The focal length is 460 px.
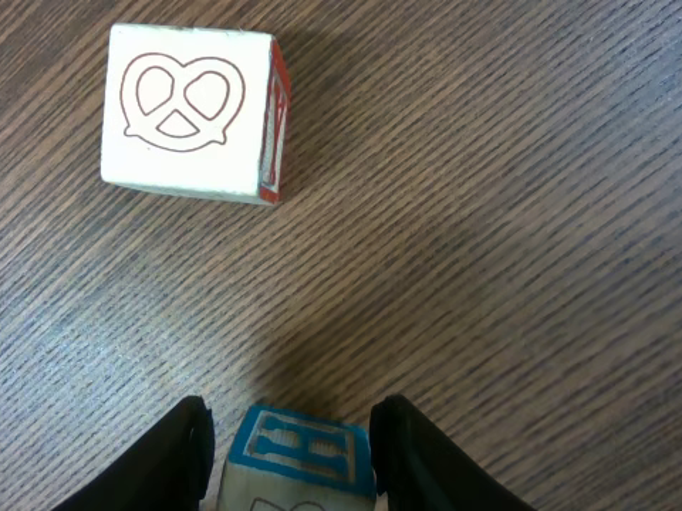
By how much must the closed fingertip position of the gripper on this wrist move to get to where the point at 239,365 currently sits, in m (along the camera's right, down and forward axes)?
(-0.016, -0.006, 0.021)

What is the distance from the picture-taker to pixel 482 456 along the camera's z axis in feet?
0.383

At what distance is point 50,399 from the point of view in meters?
0.117

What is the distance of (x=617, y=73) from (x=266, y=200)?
3.40 inches

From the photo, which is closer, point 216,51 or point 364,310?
point 216,51

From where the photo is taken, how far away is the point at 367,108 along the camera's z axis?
0.369 feet

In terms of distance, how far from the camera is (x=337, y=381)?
11.6 cm

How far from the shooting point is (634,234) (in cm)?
11.4

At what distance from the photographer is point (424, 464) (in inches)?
2.68

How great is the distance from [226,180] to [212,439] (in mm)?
56

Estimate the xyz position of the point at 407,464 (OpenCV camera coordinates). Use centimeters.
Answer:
(1.0, 3.4, 7.5)

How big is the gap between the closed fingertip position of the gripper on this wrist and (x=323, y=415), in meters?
0.023

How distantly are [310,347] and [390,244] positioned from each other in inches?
1.27

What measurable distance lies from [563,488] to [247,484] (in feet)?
0.261

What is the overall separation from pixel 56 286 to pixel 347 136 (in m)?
0.085

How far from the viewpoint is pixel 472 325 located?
115 mm

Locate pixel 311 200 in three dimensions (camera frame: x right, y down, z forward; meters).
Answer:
(-0.007, -0.013, 0.114)

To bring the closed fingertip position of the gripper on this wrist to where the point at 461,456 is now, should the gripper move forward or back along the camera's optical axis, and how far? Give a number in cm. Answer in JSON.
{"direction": "back", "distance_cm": 2.5}

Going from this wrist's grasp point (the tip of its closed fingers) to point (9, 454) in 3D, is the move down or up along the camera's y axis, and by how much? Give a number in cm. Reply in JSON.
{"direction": "down", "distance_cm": 2.2}

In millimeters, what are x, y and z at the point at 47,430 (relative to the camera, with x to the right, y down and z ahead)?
(-80, 48, 118)

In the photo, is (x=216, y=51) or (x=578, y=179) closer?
(x=216, y=51)

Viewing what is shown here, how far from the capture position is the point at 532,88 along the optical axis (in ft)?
0.369

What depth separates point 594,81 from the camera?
0.112 m

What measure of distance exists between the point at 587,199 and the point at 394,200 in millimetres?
45
